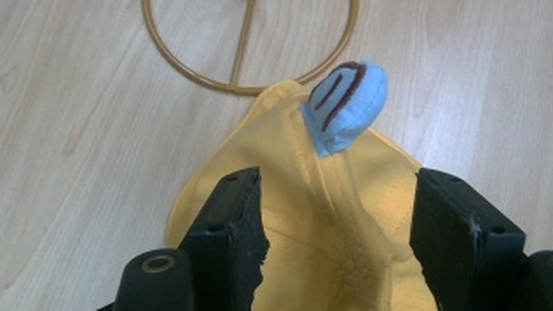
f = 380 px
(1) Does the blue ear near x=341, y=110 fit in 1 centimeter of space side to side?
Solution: No
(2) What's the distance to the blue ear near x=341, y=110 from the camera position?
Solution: 134 millimeters
